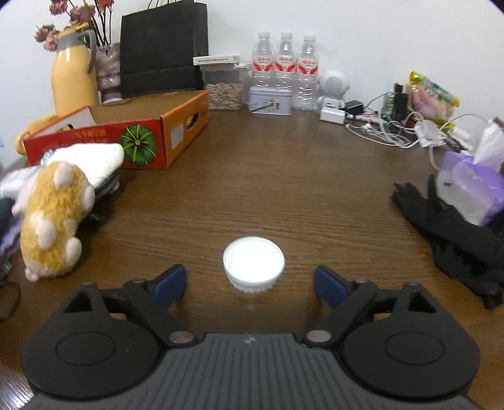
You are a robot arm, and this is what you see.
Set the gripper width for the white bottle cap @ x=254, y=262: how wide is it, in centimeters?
~4.0 cm.
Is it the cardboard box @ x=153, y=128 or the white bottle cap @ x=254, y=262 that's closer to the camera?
The white bottle cap.
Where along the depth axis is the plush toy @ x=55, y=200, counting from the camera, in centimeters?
~13.7 cm.
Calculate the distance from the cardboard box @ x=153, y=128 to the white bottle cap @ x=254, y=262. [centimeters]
~20.5 cm.
